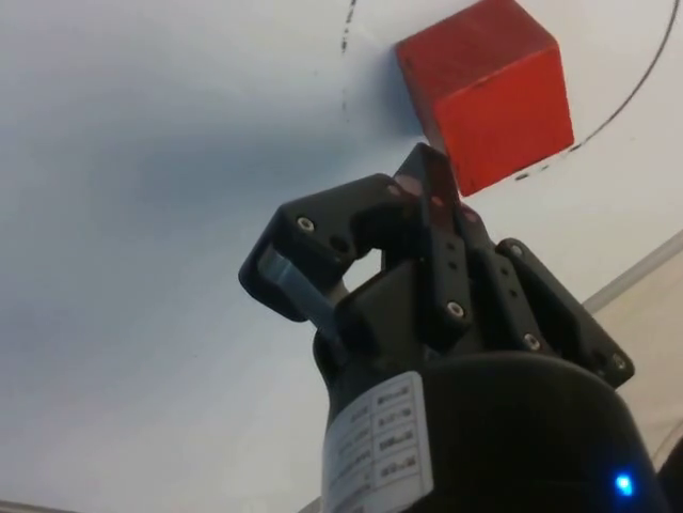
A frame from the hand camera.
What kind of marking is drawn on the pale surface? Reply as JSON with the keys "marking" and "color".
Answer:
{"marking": "broken curved line", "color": "black"}
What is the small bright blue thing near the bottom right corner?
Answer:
An indicator light
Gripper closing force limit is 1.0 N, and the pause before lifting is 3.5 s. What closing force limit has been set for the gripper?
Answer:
1.0 N
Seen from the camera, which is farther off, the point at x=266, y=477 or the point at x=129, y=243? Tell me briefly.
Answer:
The point at x=266, y=477, I'd say.
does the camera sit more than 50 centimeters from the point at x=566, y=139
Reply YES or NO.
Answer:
NO
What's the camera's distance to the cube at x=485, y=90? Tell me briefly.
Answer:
24 centimeters or so.
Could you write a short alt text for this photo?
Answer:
A black robot gripper reaches toward a red block on a white surface marked with dark curved lines.
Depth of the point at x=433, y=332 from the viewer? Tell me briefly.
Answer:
I'd say 15 centimeters.
